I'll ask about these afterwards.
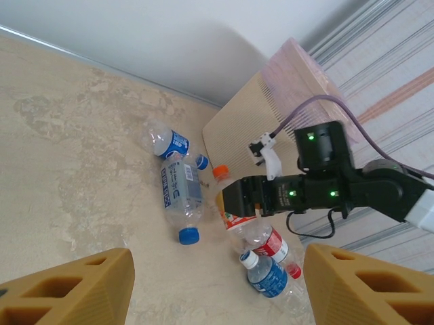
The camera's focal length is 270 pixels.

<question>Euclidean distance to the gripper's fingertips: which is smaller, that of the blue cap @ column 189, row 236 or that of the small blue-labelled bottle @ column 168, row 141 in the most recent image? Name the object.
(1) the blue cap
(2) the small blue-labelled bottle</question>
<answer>(1)</answer>
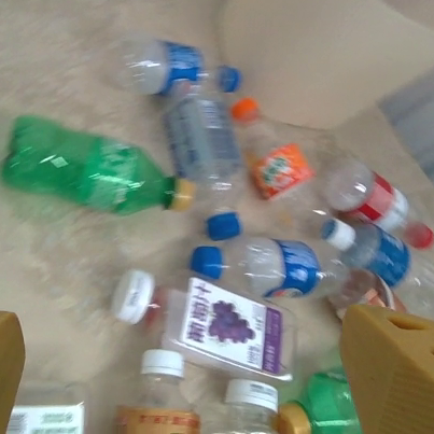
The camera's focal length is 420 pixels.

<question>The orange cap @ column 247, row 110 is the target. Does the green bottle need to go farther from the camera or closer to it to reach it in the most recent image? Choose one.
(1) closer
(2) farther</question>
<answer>(2)</answer>
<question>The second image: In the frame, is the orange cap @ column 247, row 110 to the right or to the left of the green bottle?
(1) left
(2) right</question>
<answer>(2)</answer>
